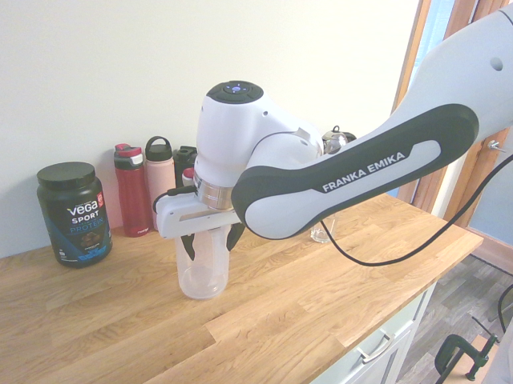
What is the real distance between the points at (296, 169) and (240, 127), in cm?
9.7
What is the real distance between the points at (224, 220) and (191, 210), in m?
0.072
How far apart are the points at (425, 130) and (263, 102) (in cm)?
18.5
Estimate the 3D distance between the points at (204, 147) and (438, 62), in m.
0.274
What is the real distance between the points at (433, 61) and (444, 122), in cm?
7.5
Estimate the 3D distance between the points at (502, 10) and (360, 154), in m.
0.188
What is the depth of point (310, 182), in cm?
31.7
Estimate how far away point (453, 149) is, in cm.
28.3
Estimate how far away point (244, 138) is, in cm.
39.2
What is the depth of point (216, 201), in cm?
46.3
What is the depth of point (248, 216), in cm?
34.8
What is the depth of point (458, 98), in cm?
27.4
